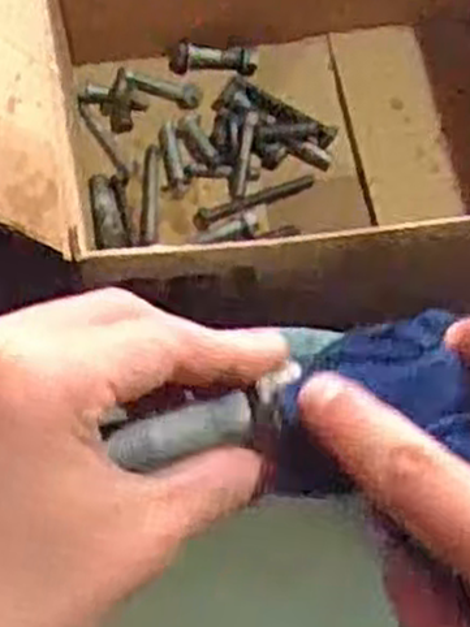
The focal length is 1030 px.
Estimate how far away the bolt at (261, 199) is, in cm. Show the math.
Opposite edges: (193, 222), (314, 176)
Real size ≈ 11.0 cm
Apparent size = √((314 - 193)² + (222 - 176)²) = 129 px
Depth = focal length × real size / apparent size = 1030 × 11.0 / 129 = 87.8 cm
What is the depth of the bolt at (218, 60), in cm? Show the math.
Opposite edges: (168, 58), (257, 59)
Real size ≈ 7.9 cm
Apparent size = √((257 - 168)² + (59 - 58)²) = 89 px
Depth = focal length × real size / apparent size = 1030 × 7.9 / 89 = 91.4 cm
